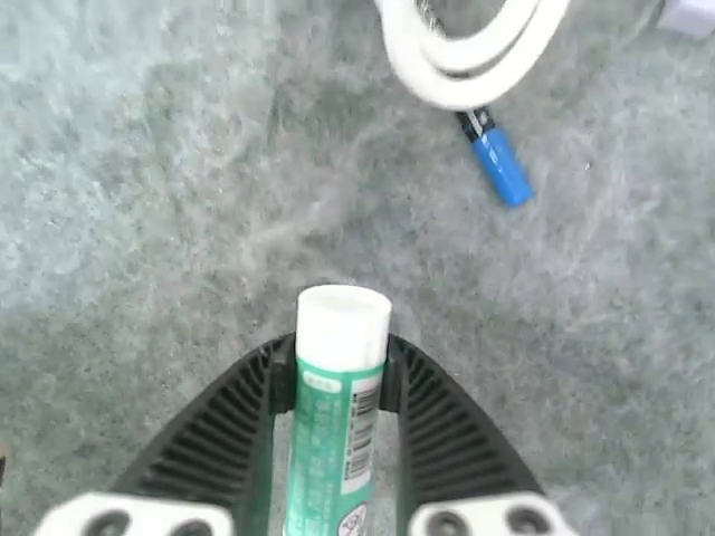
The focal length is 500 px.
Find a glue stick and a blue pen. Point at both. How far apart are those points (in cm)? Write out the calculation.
Glue stick: at (343, 321), depth ≈ 11.2 cm
Blue pen: at (487, 139), depth ≈ 16.2 cm
Offset across the image ≈ 6.9 cm
Depth offset = 16.2 − 11.2 = 5.0 cm
Distance = √(offset across the image² + depth offset²) = √(6.9² + 5.0²) = 8.5 cm
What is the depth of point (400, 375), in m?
0.117
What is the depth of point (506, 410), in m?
0.172
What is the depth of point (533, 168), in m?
0.171
